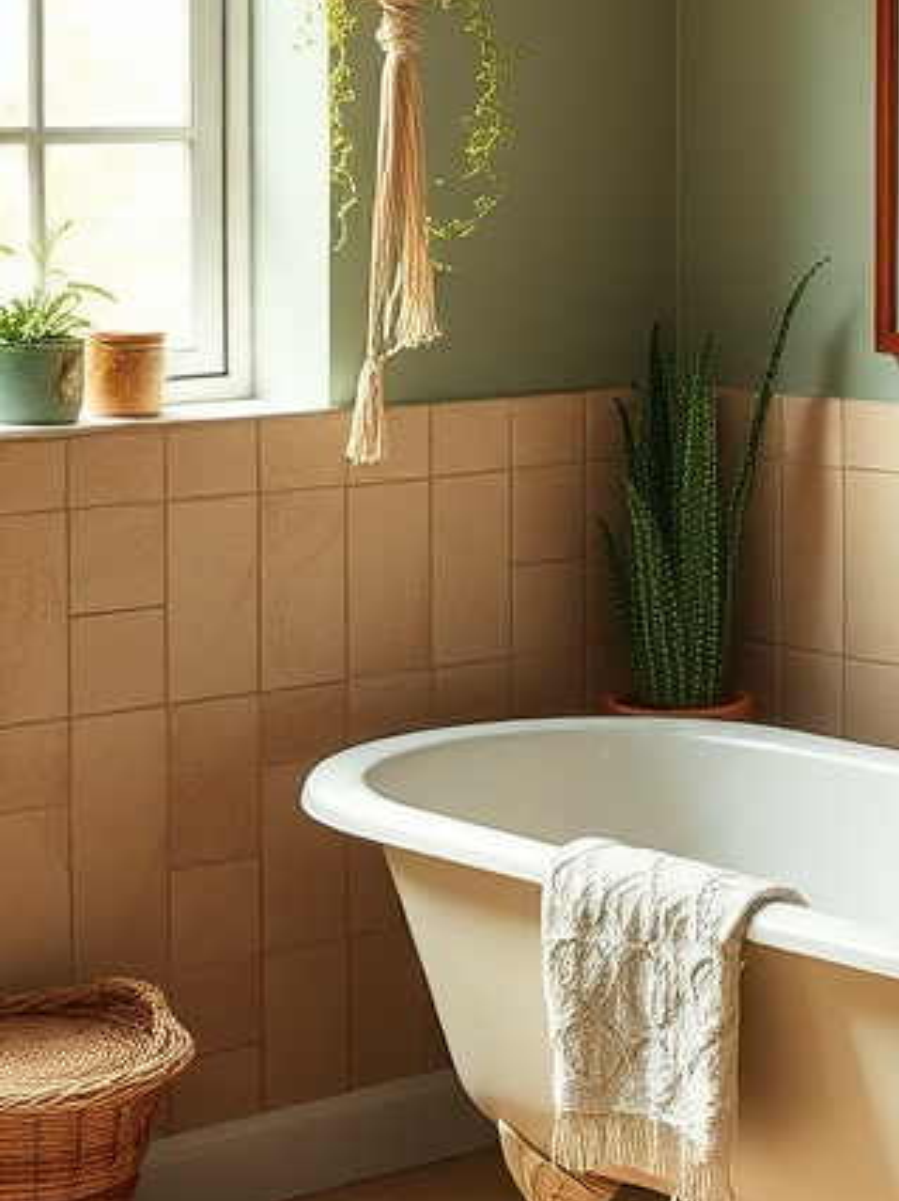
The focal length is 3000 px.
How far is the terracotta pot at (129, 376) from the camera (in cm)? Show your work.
Edge pixels: (124, 333), (124, 420)
Actual span ≈ 11.7 cm
Apparent span = 420 − 333 = 87 px
Distance from the camera = focal length × actual span / apparent span = 3000 × 11.7 / 87 = 403.4 cm
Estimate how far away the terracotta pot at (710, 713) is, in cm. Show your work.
Edge pixels: (601, 708), (752, 708)
Actual span ≈ 22.0 cm
Apparent span = 752 − 601 = 151 px
Distance from the camera = focal length × actual span / apparent span = 3000 × 22.0 / 151 = 437.1 cm
